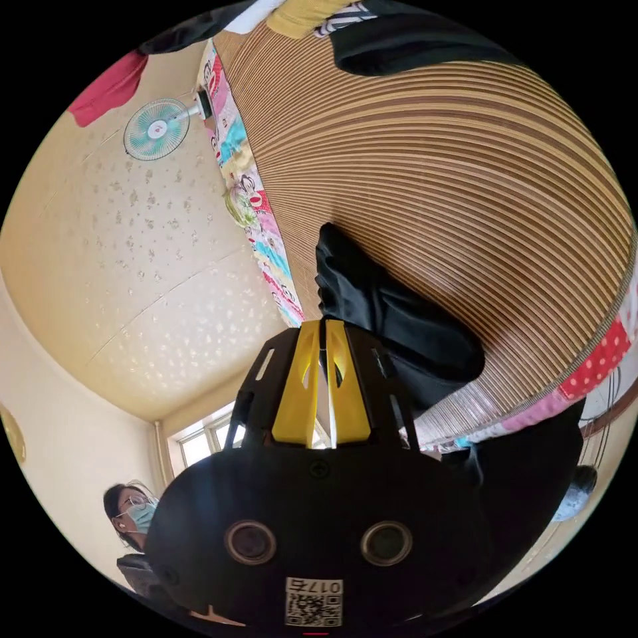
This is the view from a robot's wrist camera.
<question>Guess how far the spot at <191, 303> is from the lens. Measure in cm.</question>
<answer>141.9 cm from the camera.</answer>
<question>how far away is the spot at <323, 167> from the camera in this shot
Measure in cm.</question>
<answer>That's 26.5 cm.</answer>
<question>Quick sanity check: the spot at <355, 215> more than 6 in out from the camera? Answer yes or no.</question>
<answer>Yes.</answer>
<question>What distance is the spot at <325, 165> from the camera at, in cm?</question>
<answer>25.9 cm.</answer>
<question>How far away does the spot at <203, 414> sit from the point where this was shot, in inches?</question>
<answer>I'd estimate 80.8 in.</answer>
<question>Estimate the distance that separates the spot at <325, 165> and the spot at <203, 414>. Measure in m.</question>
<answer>Just about 2.780 m.</answer>
